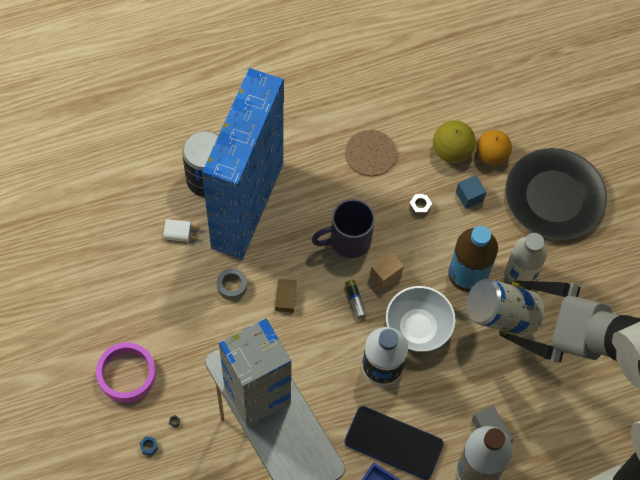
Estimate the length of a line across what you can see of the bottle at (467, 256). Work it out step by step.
Actual size: about 6.5 cm
Opposite edges: (453, 252), (492, 265)
Size in the image = sqrt((492 - 453)^2 + (265 - 252)^2) = 41 px
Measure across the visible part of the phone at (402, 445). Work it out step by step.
Actual size: about 14.6 cm
Opposite edges: (351, 424), (436, 460)
Size in the image = sqrt((436 - 351)^2 + (460 - 424)^2) = 92 px
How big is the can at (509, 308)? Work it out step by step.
Actual size: about 12.4 cm
Opposite edges: (468, 297), (542, 318)
Size in the image = sqrt((542 - 468)^2 + (318 - 297)^2) = 77 px
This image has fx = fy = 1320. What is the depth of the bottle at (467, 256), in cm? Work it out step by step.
Depth = focal length * actual size / size in the image = 1320 * 6.5 / 41 = 209.3 cm
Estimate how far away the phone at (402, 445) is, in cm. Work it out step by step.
Depth = focal length * actual size / size in the image = 1320 * 14.6 / 92 = 209.5 cm
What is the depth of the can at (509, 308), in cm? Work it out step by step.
Depth = focal length * actual size / size in the image = 1320 * 12.4 / 77 = 212.6 cm
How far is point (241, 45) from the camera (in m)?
2.400
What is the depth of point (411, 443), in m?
2.096
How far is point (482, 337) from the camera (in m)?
2.181
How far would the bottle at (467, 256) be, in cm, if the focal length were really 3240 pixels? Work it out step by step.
Depth = focal length * actual size / size in the image = 3240 * 6.5 / 41 = 513.7 cm
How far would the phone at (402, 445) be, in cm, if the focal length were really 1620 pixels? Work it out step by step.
Depth = focal length * actual size / size in the image = 1620 * 14.6 / 92 = 257.1 cm
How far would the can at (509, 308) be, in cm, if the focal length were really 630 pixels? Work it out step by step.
Depth = focal length * actual size / size in the image = 630 * 12.4 / 77 = 101.5 cm
